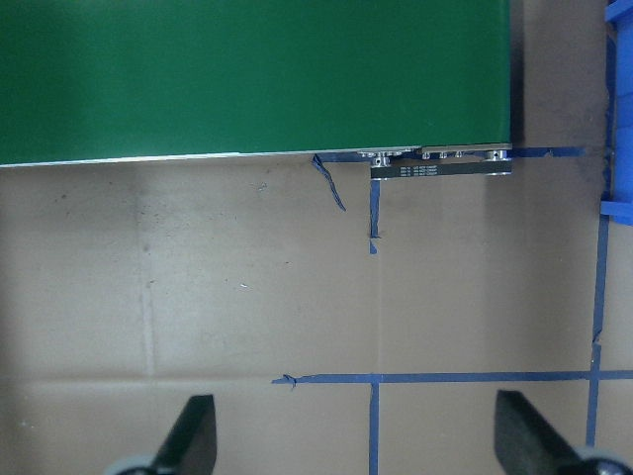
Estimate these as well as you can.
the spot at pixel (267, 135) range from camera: 16 inches.
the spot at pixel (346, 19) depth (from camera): 16 inches.
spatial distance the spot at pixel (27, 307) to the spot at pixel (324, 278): 13 inches.
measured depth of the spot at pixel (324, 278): 19 inches.
